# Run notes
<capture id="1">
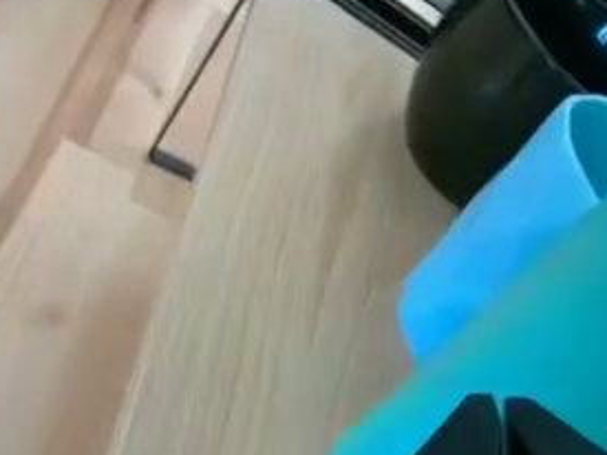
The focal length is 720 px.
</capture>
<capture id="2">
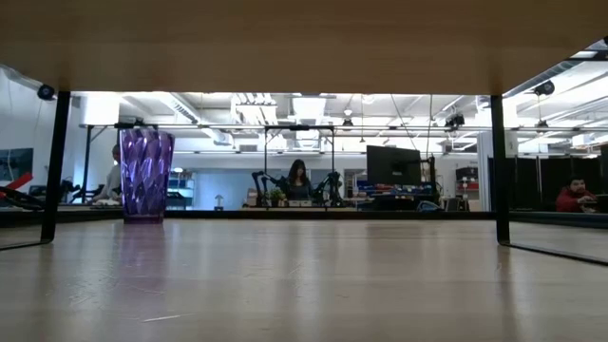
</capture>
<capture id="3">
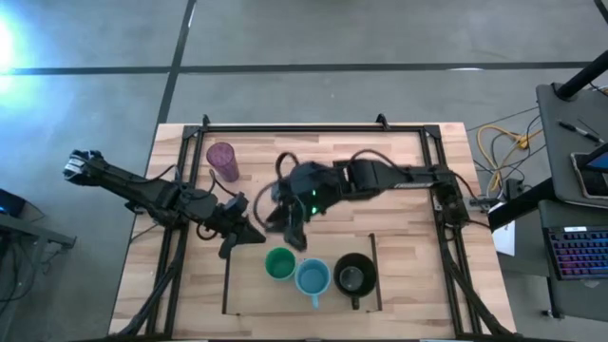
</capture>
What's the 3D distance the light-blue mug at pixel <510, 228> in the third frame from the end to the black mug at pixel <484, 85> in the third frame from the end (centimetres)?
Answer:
approximately 9.6 centimetres
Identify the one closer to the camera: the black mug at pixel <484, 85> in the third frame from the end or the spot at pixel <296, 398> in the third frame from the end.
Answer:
the spot at pixel <296, 398> in the third frame from the end
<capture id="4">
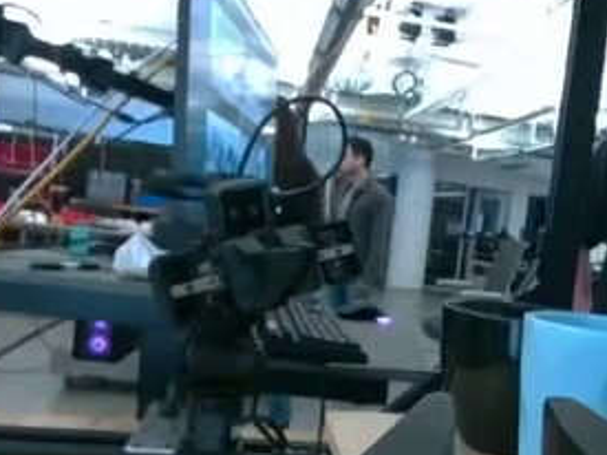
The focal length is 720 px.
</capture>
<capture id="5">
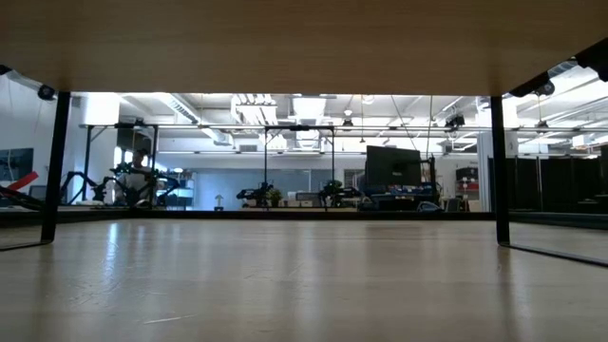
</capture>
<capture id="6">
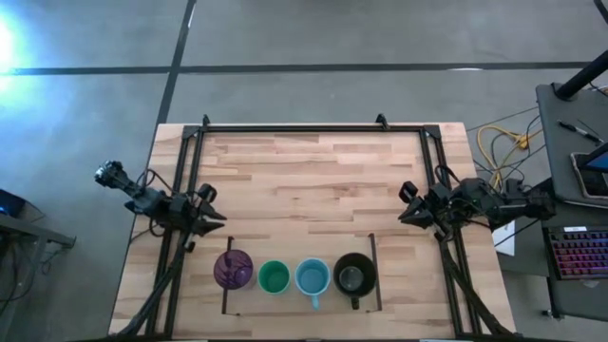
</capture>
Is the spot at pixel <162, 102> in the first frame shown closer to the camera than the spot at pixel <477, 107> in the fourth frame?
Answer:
yes
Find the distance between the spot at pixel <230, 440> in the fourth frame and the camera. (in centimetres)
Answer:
approximately 75.7 centimetres
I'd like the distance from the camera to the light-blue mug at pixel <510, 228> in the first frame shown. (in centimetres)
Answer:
approximately 21.3 centimetres
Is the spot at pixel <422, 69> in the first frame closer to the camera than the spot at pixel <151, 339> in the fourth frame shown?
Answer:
yes
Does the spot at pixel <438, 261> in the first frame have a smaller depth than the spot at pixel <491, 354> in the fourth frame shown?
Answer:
yes
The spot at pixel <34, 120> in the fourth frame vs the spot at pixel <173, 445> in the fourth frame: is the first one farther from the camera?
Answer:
yes
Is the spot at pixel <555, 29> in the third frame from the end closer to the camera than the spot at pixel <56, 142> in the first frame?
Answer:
no
